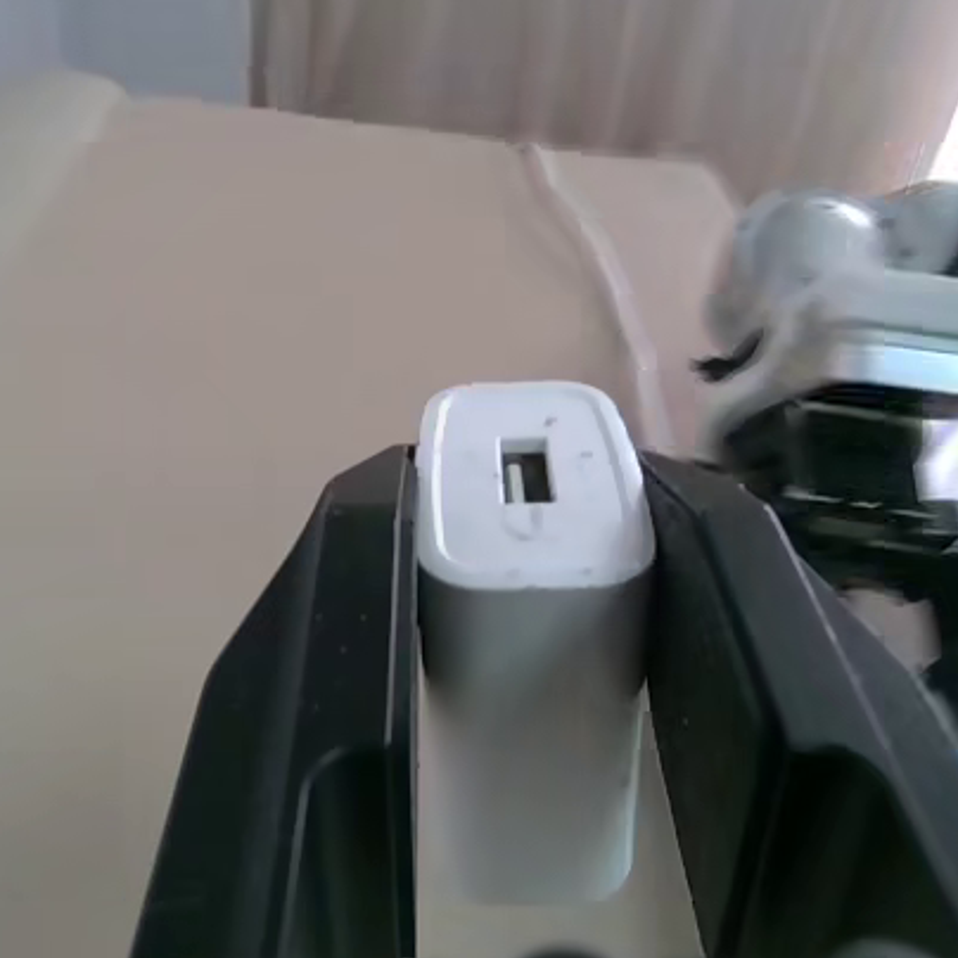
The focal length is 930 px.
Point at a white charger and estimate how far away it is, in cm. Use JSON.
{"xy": [537, 539], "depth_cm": 8.2}
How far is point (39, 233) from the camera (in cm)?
44.8
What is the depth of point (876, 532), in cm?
24.4
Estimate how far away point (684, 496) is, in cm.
8.2
